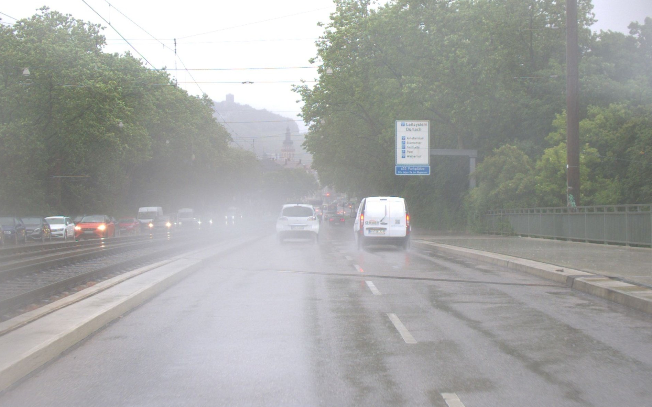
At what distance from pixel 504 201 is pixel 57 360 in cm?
4859

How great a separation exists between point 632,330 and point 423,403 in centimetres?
533

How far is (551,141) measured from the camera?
5923 cm

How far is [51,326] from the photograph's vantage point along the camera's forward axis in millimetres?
11410

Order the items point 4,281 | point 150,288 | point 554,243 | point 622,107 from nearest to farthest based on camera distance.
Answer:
1. point 150,288
2. point 4,281
3. point 554,243
4. point 622,107

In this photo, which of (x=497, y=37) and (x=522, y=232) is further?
(x=497, y=37)

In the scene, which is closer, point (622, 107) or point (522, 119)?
point (622, 107)

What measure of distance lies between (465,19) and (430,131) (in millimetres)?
7207

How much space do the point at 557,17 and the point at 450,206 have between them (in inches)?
598

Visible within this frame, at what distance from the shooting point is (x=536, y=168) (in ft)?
176

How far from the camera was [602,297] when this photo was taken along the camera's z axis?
57.4ft

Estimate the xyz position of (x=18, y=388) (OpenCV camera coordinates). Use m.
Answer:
(-2.30, 1.38, 8.83)

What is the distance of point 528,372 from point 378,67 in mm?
59530

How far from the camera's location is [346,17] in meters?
70.8

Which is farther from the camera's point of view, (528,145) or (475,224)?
(475,224)

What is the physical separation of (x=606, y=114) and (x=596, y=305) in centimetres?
4218

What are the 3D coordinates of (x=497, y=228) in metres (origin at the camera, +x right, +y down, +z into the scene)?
(8.43, 1.22, 57.81)

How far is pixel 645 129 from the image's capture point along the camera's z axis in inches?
2074

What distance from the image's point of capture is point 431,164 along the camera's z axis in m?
66.3

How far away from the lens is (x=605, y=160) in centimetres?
5335

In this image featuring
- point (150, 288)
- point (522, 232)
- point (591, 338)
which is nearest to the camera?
point (591, 338)

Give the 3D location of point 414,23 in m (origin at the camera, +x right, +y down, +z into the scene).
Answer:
(4.95, -10.06, 66.16)

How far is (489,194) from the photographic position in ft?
196
